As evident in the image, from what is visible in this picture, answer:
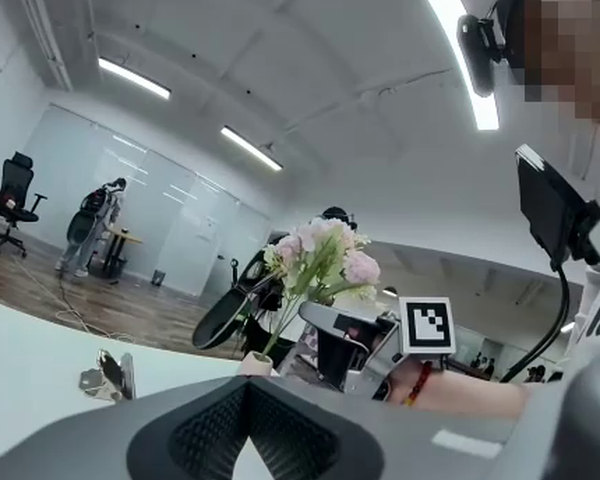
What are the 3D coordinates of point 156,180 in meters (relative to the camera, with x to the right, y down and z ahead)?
(-2.655, -1.242, 3.433)

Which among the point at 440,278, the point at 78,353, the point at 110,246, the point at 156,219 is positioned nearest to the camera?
the point at 78,353

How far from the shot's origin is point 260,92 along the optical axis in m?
3.30

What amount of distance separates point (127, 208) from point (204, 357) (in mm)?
4025

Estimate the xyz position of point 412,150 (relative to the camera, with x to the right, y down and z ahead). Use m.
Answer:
(1.918, -1.531, 3.460)

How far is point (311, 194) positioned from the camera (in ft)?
16.09

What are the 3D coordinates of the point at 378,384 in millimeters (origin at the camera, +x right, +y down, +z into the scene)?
(89, 145, 190)

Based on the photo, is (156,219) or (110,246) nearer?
(110,246)

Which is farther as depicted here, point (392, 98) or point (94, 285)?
point (392, 98)

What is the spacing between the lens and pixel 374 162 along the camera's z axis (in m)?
3.98

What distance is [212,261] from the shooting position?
4286 mm

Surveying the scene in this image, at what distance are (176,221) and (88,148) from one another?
2213 mm

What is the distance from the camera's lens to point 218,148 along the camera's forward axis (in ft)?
13.92

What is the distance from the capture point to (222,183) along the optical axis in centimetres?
436.3

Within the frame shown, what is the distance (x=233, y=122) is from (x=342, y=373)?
4771 mm

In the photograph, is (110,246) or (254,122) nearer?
(110,246)

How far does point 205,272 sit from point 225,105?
3.42 meters

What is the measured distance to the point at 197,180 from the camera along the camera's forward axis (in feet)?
13.09

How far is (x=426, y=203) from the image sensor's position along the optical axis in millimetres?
3006

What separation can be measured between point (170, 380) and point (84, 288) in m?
2.66

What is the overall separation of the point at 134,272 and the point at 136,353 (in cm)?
402.7

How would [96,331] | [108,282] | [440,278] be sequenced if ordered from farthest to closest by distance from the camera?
1. [440,278]
2. [108,282]
3. [96,331]

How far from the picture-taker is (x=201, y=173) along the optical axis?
4.04m
